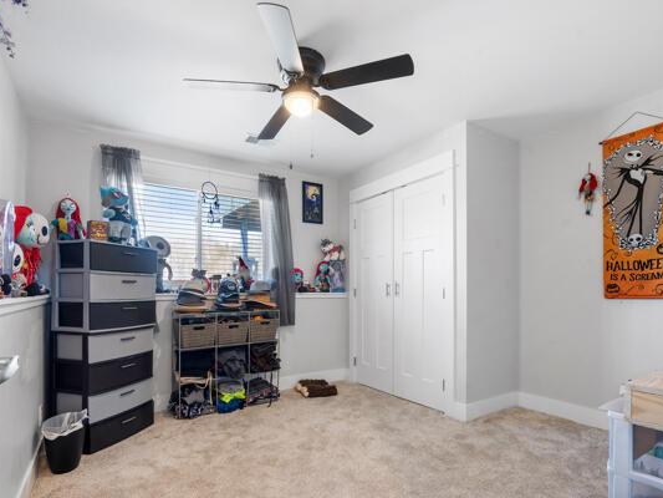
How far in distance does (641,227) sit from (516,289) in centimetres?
101

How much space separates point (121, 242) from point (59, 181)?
830 millimetres

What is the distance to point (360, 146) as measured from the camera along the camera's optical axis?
3691 mm

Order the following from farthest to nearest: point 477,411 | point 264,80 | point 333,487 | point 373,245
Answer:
1. point 373,245
2. point 477,411
3. point 264,80
4. point 333,487

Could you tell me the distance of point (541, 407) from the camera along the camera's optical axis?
3253 mm

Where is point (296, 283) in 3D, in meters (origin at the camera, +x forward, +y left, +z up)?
(4.19, 0.37, -0.36)

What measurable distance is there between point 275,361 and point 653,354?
112 inches

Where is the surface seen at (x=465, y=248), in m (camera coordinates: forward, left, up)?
(3.14, -1.06, 0.00)

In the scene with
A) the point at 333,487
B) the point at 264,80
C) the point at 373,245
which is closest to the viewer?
the point at 333,487

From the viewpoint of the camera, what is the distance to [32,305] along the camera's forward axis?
2.17 m

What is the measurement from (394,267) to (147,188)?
240cm

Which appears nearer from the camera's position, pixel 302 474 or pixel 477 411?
pixel 302 474

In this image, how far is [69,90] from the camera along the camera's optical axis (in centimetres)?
257

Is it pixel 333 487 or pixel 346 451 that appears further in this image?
pixel 346 451

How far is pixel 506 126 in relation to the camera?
3232mm

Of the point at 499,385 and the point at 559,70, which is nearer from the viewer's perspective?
the point at 559,70

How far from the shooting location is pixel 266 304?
3.66 meters

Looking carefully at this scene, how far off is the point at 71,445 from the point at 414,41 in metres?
2.94

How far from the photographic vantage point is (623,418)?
1873 mm

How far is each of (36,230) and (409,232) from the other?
2.83m

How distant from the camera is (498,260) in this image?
335 cm

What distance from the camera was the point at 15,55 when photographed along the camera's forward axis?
218cm

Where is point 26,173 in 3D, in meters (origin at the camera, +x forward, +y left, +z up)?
(2.95, 2.30, 0.57)
